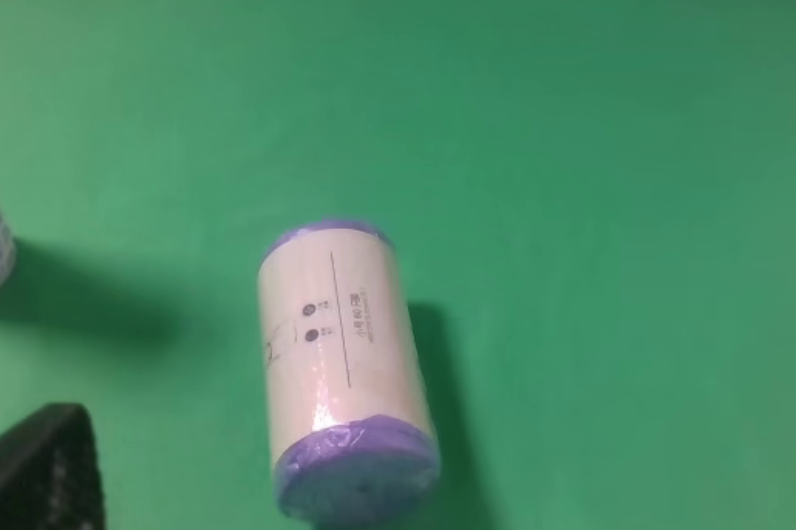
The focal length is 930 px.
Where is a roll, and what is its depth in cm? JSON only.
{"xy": [353, 444], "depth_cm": 33.1}
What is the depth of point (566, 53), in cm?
61.0
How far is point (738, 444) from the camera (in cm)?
40.6
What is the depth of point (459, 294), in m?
0.46
